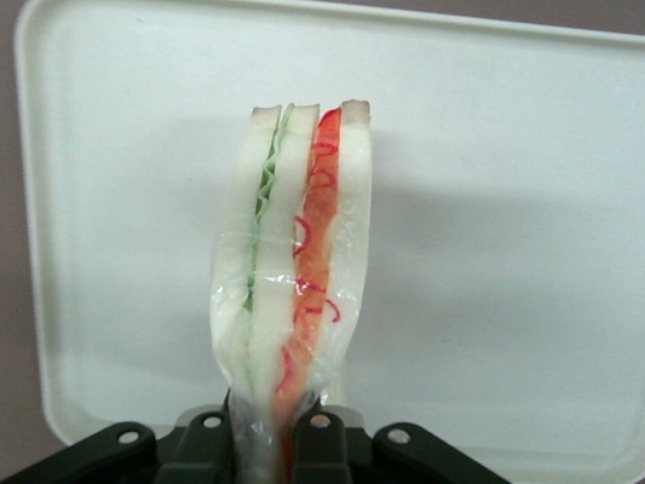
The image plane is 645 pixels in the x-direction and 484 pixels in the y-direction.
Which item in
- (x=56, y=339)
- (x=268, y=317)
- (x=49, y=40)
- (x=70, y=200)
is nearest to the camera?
(x=268, y=317)

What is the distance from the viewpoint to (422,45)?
0.764 feet

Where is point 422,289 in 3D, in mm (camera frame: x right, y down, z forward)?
(57, 27, 270)

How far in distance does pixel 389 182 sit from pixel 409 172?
1.2 centimetres

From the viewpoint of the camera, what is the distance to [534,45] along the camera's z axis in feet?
0.767

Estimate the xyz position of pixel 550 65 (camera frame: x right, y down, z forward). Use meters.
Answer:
(0.115, -0.089, 0.237)

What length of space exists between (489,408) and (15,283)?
29.3 centimetres

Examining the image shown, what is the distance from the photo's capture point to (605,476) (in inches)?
12.18

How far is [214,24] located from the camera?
0.749 feet

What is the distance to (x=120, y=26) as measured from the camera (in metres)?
0.227

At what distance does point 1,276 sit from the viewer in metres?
0.265

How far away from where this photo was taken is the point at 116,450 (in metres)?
0.104

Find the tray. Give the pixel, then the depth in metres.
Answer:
(507, 241), 0.263 metres

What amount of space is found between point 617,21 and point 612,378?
8.02 inches

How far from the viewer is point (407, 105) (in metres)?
0.241

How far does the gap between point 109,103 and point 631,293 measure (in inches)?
12.12

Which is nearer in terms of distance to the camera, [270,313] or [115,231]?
[270,313]

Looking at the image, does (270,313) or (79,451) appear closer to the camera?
(79,451)

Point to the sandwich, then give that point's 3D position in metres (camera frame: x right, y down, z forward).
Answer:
[293,265], at (-0.009, 0.007, 0.145)
